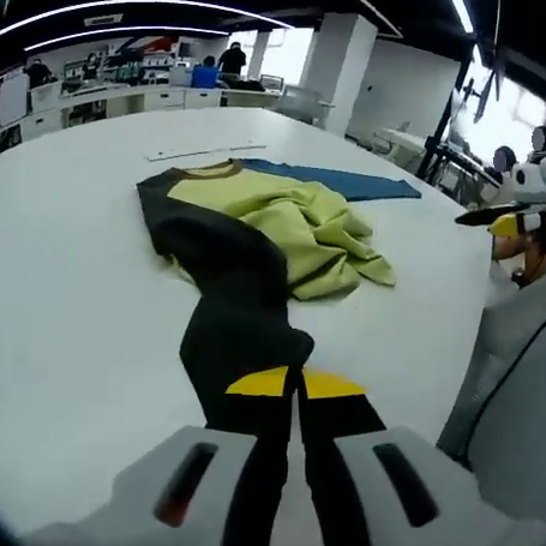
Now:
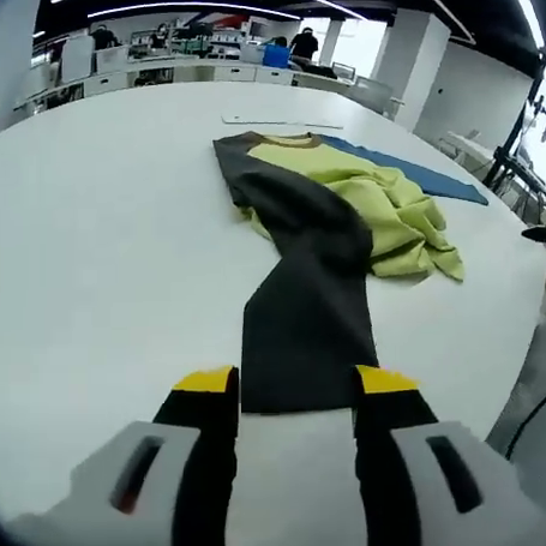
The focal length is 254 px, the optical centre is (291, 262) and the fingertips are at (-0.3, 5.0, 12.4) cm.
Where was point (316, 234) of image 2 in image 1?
[234, 270]
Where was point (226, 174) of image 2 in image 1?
[148, 221]
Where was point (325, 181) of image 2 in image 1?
[241, 214]
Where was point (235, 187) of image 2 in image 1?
[156, 235]
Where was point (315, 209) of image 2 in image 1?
[230, 245]
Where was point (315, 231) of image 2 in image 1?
[233, 267]
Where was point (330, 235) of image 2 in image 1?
[248, 269]
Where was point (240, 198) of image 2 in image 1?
[161, 246]
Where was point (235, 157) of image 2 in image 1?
[156, 202]
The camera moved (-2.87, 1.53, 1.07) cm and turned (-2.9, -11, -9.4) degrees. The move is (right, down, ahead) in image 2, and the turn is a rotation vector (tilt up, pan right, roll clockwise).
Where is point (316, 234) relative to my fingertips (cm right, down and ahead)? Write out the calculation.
Match in image 1: (234, 270)
Lens distortion: small
Without the rotation = (234, 270) rotated by (2.9, 11, 9.4) degrees = (284, 252)
Parallax in x = 284 - 316 = -32 px
Pixels from centre = 284 - 291 = -7 px
Depth = (focal length * move right - pixels from centre * move ahead) / parallax = (254 * (-2.87) - (-7) * 1.07) / (-32) = (-728.98 - (-7.49)) / (-32) = -721.49 / (-32) = 22.5 cm
Right of the camera = (x - centre x) * depth / focal length = (316 - 291) * 22.5 / 254 = 2.2 cm
Down from the camera = (y - centre y) * depth / focal length = (234 - 262) * 22.5 / 254 = -2.5 cm
From the fingertips = (right, down, depth) - fingertips = (2.2, -2.5, 22.5) - (-0.3, 5.0, 12.4) = (2.5, -7.5, 10.1) cm
Between the fingers? no
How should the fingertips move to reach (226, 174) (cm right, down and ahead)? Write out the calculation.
Match in image 1: (148, 221)
Lens distortion: too large to triangulate
Depth: about 26.3 cm
Right of the camera: about -7.2 cm
Down from the camera: about -9.8 cm
From the fingertips = (right, down, depth) - fingertips = (-7.2, -9.8, 26.3) - (-0.3, 5.0, 12.4) = (-6.9, -14.8, 13.9) cm
Between the fingers? no
